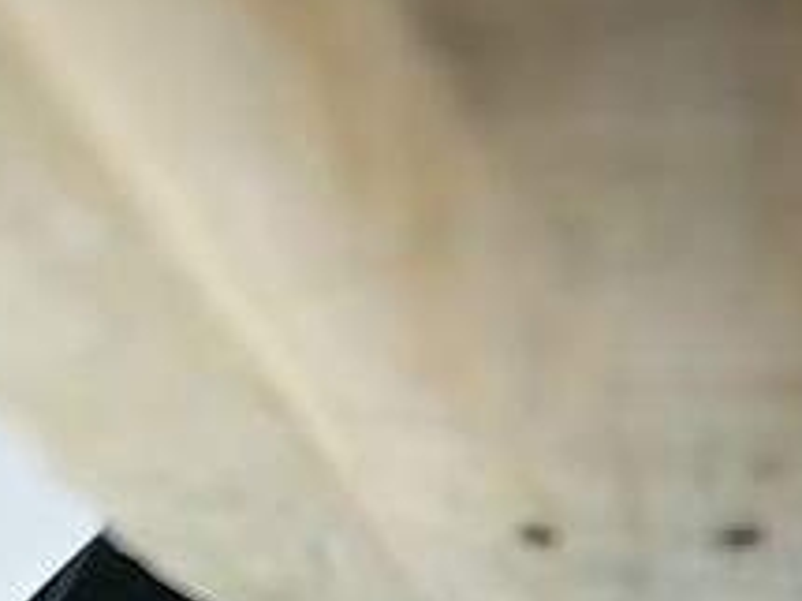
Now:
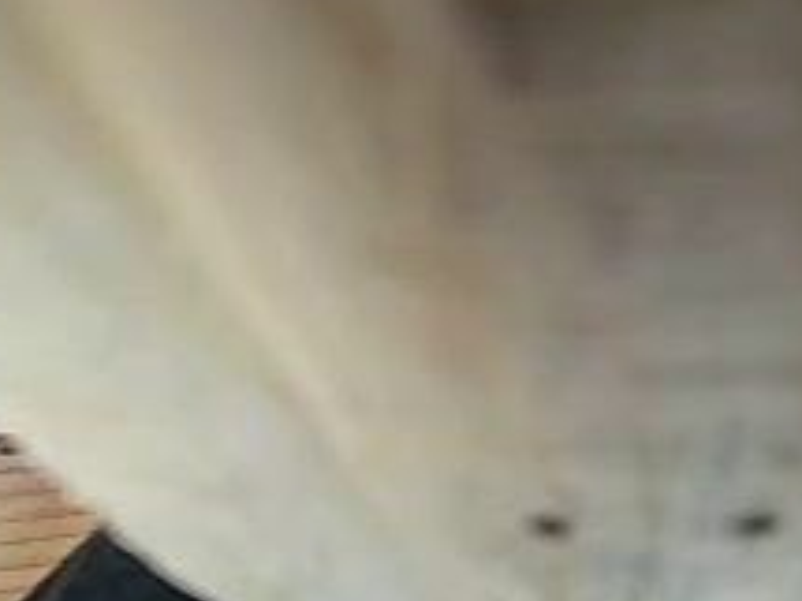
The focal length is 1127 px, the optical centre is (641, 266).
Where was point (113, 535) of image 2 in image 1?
on the gripper
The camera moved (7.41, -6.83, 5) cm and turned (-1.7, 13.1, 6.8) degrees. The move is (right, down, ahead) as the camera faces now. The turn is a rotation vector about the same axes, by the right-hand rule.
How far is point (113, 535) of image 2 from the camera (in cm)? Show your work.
Match in image 1: it moves with the camera, so can't triangulate
Estimated depth ≈ 6.6 cm
